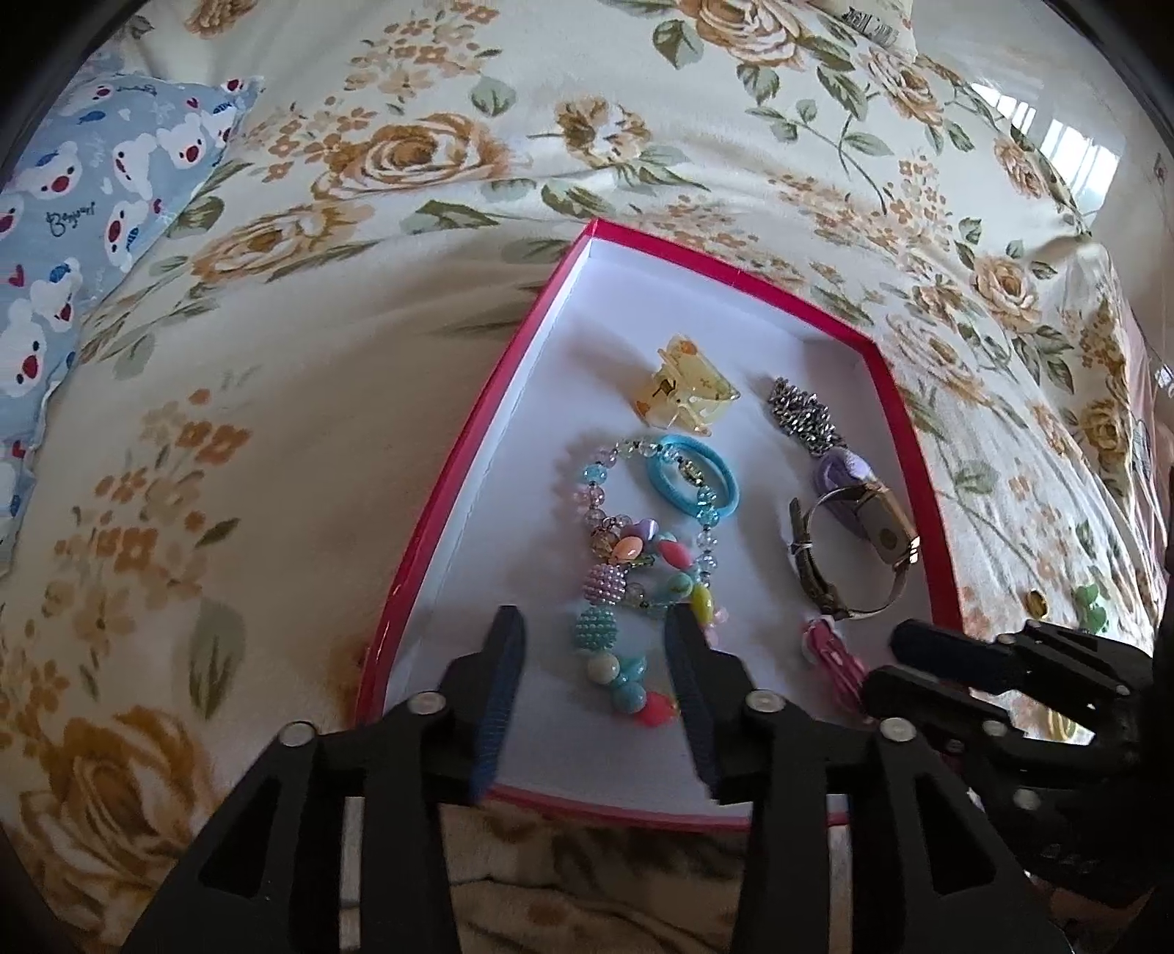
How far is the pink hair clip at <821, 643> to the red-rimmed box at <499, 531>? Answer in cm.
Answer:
Roughly 12.2 cm.
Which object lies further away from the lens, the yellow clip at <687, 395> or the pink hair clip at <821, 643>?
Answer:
The yellow clip is deeper.
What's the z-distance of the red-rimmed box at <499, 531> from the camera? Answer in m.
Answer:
Its depth is about 0.150 m.
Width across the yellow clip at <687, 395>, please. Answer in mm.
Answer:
It's about 34 mm across.
